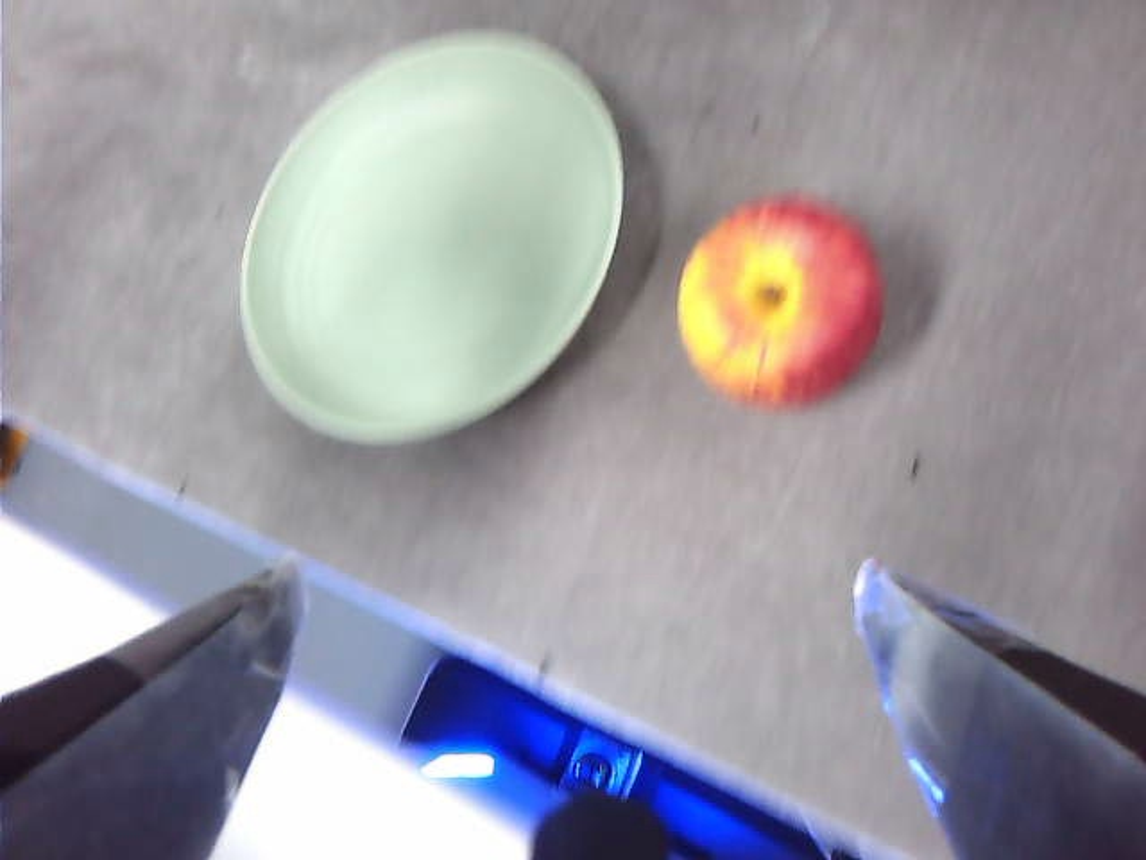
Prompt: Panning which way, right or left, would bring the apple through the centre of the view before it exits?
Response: right

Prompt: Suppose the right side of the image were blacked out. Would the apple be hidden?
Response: yes

